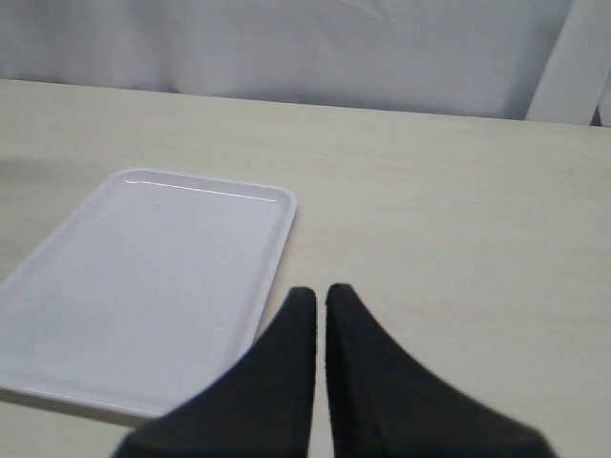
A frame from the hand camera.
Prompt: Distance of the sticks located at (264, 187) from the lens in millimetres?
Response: Not found.

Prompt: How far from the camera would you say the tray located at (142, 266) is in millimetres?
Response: Around 394mm.

